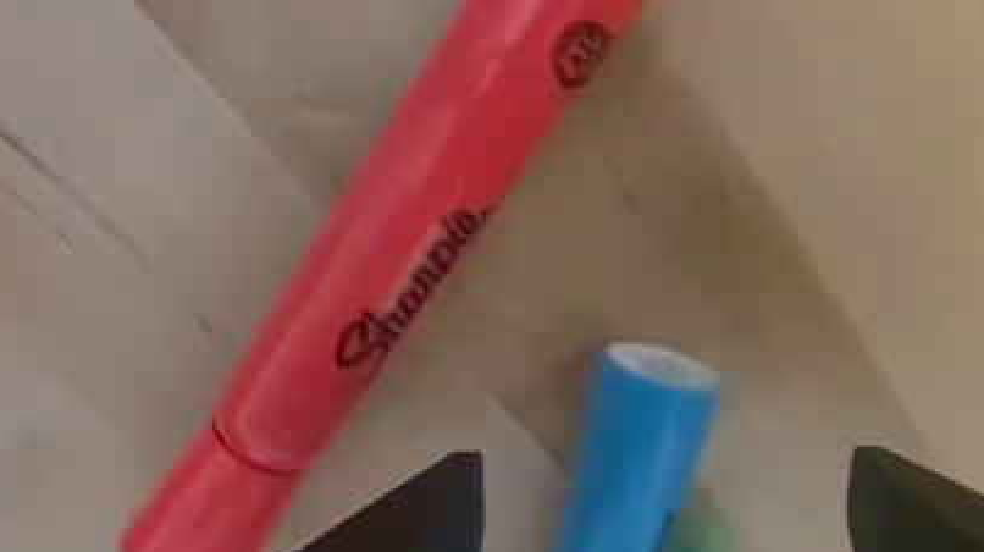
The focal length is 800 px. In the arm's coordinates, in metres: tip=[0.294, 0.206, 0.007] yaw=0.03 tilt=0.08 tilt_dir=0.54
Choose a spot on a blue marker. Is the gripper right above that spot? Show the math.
Blue marker: at (609, 548)
Where the gripper would land: (670, 470)
Offset right in the image ≈ -0.008 m
Offset up in the image ≈ -0.013 m
Image right, in the arm's axes = (cos(yaw), sin(yaw)) = (cos(0.03), sin(0.03)) = (1.000, 0.030)
Image up, in the arm's axes = (-sin(yaw), cos(yaw)) = (-0.030, 1.000)
Move = offset right × image right + offset up × image up = -0.008 × (1.000, 0.030) + (-0.013) × (-0.030, 1.000) = (-0.008, -0.013) m
Target = tip + move = (0.294, 0.206) + (-0.008, -0.013) = (0.286, 0.193) m
Length of the move = √((-0.008)² + (-0.013)²) = 0.015 m
Lined up (within 0.02 m)? 0.015 < 0.02, so yes
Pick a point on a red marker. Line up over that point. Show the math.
Red marker: at (421, 257)
Where the gripper would land: (670, 470)
Offset right in the image ≈ -0.033 m
Offset up in the image ≈ 0.032 m
Image right, in the arm's axes = (cos(yaw), sin(yaw)) = (cos(0.03), sin(0.03)) = (1.000, 0.030)
Image up, in the arm's axes = (-sin(yaw), cos(yaw)) = (-0.030, 1.000)
Move = offset right × image right + offset up × image up = -0.033 × (1.000, 0.030) + 0.032 × (-0.030, 1.000) = (-0.034, 0.031) m
Target = tip + move = (0.294, 0.206) + (-0.034, 0.031) = (0.260, 0.237) m
Length of the move = √((-0.034)² + 0.031²) = 0.046 m
Lined up to begin with (within 0.02 m)? 0.046 ≥ 0.02, so no
